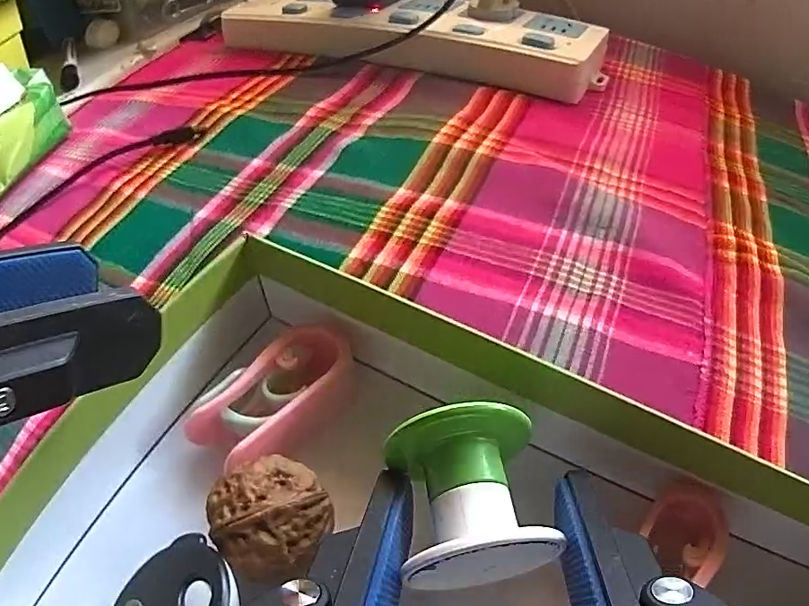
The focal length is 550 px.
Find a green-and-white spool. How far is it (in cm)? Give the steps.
Location: (459, 449)
Edges: (452, 404), (488, 582)
Apparent span = sqrt((488 - 452)^2 + (582 - 404)^2) = 182 px
Real span ≈ 3.7 cm
Depth = focal length * real span / apparent span = 550 * 3.7 / 182 = 11.2 cm
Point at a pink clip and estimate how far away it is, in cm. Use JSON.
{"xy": [294, 384], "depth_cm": 14.1}
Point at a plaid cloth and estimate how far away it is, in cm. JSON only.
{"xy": [688, 242], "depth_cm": 20.7}
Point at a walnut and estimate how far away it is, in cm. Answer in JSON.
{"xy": [269, 514], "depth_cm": 10.9}
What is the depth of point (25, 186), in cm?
21.5
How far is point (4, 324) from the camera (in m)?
0.067
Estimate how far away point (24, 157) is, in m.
0.212
